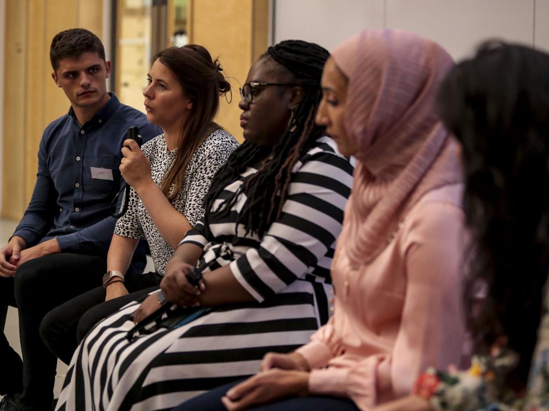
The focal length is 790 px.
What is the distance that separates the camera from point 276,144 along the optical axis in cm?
225

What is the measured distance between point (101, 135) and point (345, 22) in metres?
2.63

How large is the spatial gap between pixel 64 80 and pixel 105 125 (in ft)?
0.83

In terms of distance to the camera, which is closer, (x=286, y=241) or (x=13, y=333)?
(x=286, y=241)

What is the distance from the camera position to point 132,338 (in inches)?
85.2

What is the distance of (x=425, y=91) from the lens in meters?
1.54

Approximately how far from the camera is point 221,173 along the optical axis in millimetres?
2450

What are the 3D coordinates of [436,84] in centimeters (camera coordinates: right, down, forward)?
(32, -24, 155)

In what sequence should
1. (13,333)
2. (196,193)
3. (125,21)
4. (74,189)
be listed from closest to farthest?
(196,193) < (74,189) < (13,333) < (125,21)

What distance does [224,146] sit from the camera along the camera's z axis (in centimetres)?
277

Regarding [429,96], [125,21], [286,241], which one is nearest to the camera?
[429,96]

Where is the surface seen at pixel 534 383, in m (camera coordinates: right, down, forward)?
(0.34, 0.23, 1.02)

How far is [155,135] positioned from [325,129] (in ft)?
4.03

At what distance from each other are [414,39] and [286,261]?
71 cm

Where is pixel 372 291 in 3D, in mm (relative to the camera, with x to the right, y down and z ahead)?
(190, 167, 1541)

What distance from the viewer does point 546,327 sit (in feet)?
3.33

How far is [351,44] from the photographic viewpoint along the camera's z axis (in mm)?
1607

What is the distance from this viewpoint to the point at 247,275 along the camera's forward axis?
2061 mm

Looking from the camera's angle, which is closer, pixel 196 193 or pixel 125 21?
pixel 196 193

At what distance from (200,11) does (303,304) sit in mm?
5255

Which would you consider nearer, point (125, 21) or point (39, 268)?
point (39, 268)

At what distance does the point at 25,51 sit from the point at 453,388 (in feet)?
32.5

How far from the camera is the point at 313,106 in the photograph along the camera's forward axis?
222 cm
